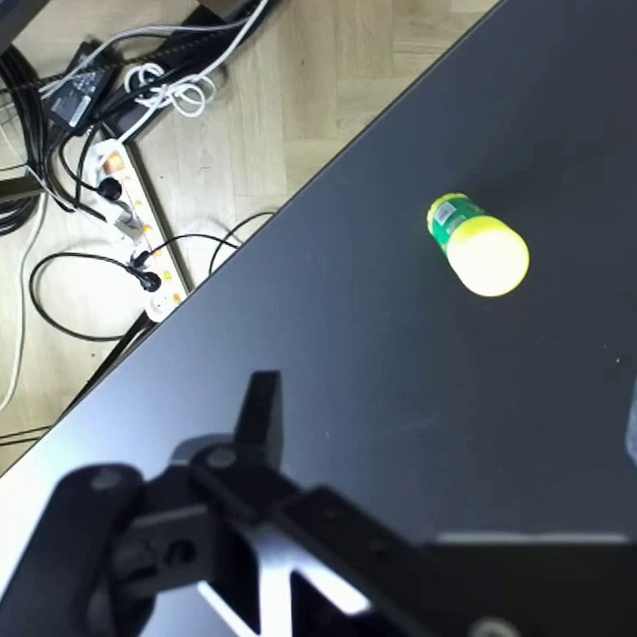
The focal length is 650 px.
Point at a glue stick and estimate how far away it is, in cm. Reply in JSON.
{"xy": [477, 243], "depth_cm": 27.9}
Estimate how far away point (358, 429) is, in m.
0.432
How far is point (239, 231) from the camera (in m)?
1.147
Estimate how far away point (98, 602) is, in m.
0.083
